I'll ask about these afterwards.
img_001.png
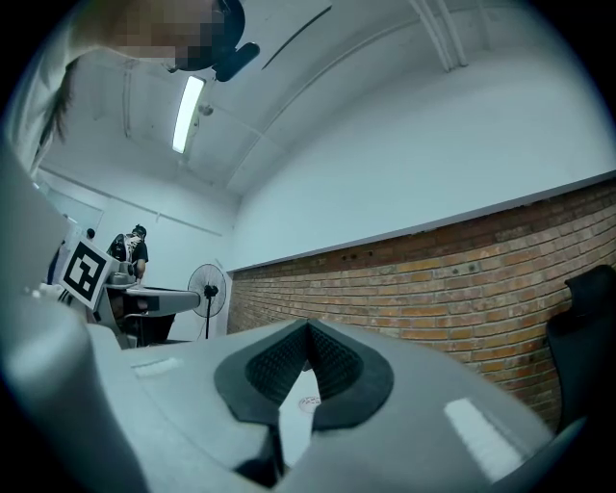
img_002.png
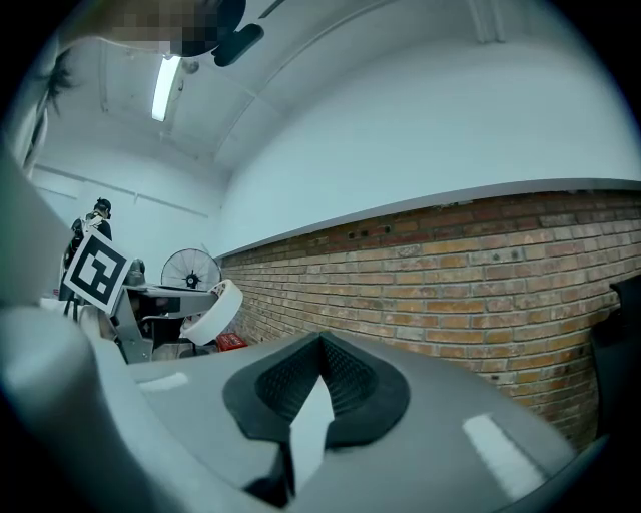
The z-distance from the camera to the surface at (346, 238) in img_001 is ninety centimetres.
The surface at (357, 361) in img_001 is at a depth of six centimetres.
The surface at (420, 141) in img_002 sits fifty-two centimetres from the camera.
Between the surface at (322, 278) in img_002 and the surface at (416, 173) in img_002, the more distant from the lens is the surface at (322, 278) in img_002.
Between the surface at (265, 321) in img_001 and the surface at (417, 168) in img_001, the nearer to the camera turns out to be the surface at (417, 168) in img_001.
